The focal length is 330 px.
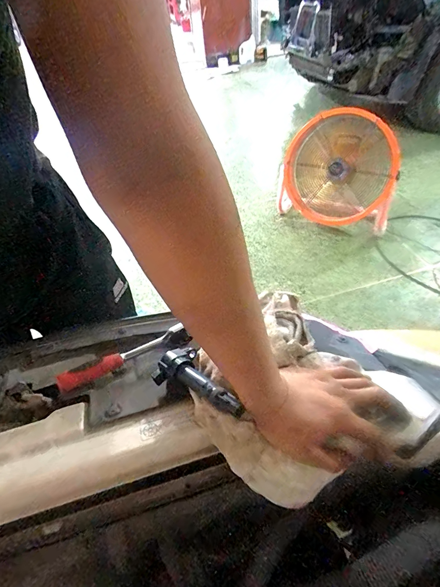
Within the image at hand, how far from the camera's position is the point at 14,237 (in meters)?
0.496

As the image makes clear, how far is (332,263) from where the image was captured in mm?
1629

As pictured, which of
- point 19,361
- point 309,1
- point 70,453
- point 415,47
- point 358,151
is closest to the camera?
point 70,453

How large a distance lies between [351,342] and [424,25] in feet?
6.547

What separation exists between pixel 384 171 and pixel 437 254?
0.476 m

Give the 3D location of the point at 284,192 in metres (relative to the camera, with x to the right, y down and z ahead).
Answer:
(0.331, -0.521, 1.710)

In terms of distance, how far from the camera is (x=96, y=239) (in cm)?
56.8

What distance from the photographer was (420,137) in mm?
2181

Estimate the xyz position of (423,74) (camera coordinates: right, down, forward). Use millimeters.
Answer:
(1142, -1232, 1858)

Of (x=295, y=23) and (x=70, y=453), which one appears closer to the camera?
(x=70, y=453)

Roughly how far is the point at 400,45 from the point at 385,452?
7.570ft

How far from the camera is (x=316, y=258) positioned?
1659 millimetres

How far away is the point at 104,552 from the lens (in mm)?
409

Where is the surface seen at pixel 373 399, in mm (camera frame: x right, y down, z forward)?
(173, 120, 372)

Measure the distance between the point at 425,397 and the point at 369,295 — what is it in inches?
42.83

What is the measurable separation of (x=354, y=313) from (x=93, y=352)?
3.869ft

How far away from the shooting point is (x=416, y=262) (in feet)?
5.101

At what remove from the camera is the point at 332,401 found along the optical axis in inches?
14.03

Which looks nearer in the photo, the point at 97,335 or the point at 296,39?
the point at 97,335

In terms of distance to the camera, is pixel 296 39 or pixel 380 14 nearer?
pixel 380 14

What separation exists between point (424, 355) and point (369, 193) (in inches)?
59.85

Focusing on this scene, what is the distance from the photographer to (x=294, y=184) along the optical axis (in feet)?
5.648

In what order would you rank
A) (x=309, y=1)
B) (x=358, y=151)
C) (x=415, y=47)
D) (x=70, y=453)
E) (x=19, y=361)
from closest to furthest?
(x=70, y=453), (x=19, y=361), (x=358, y=151), (x=415, y=47), (x=309, y=1)
